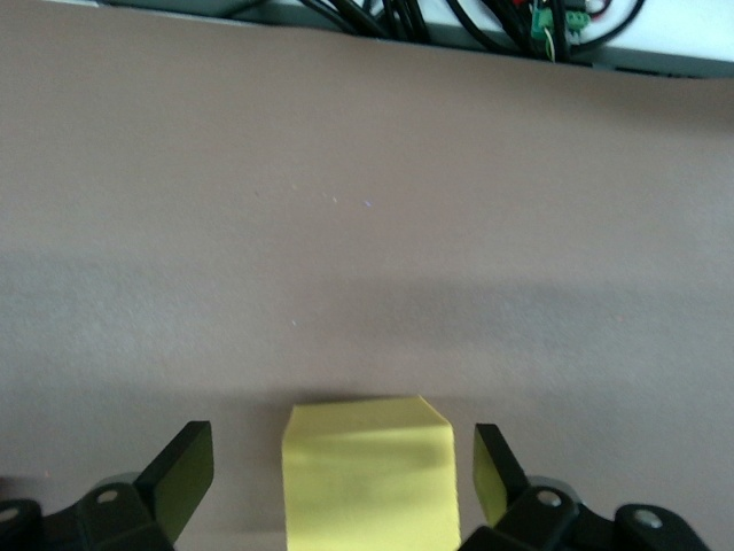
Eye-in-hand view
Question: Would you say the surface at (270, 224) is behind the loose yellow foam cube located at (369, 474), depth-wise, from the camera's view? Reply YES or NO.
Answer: YES

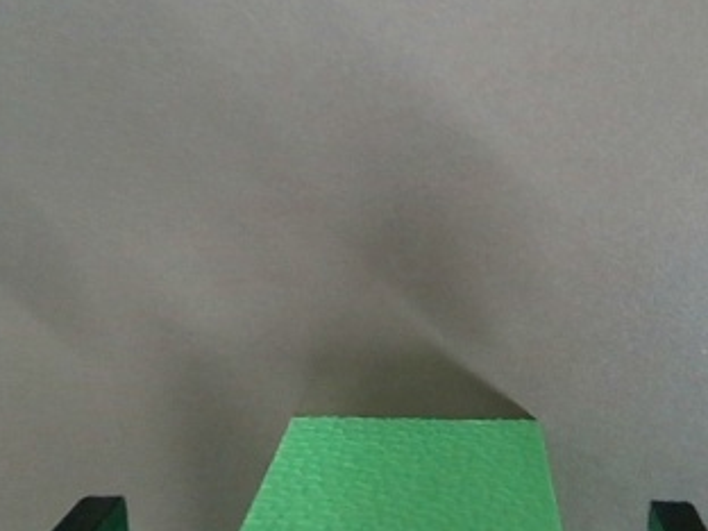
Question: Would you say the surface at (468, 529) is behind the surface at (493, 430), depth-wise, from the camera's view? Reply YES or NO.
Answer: NO

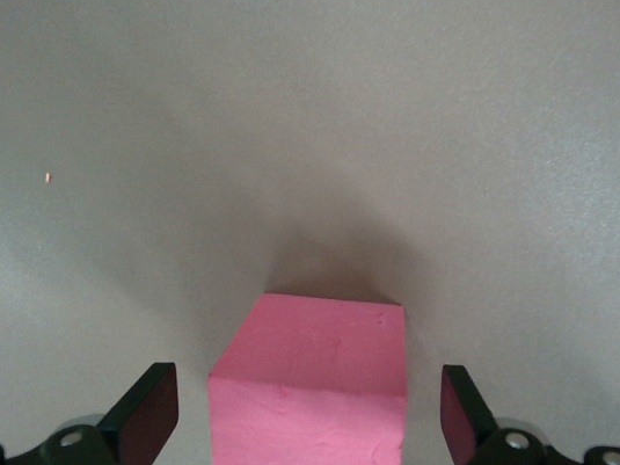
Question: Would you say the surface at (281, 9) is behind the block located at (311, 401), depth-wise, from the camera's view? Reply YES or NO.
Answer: YES

